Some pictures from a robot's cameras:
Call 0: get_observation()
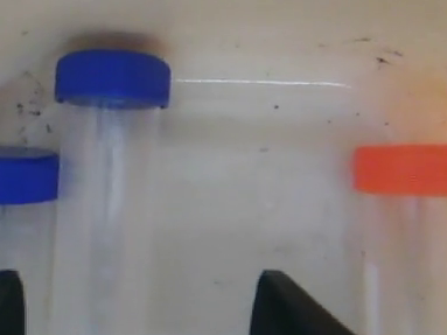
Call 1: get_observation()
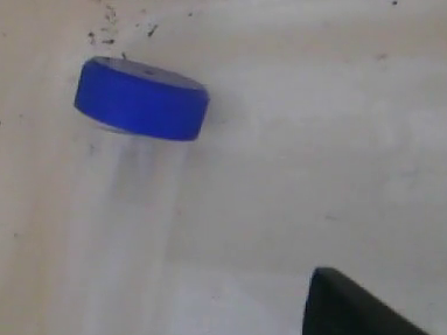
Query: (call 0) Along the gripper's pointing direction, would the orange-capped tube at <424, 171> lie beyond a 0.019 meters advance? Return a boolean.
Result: true
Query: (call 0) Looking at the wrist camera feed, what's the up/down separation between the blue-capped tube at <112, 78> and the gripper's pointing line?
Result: up: 0.04 meters
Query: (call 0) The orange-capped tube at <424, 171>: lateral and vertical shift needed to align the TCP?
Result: right: 0.08 meters, up: 0.01 meters
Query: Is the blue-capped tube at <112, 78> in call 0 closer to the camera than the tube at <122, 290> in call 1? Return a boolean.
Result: true
